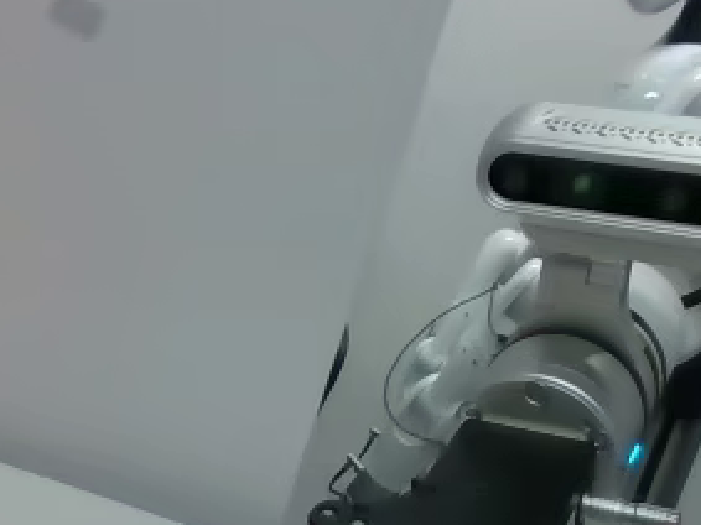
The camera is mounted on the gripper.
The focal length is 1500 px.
I need to know if point (286, 8) is closer than 430 mm to the camera.
A. Yes B. No
Answer:
B
Depth reading at point (224, 293)?
A. 144 mm B. 485 mm C. 264 mm D. 889 mm
Answer:
D
distance from camera to point (18, 63)?
A. 870 mm B. 538 mm
Answer:
A
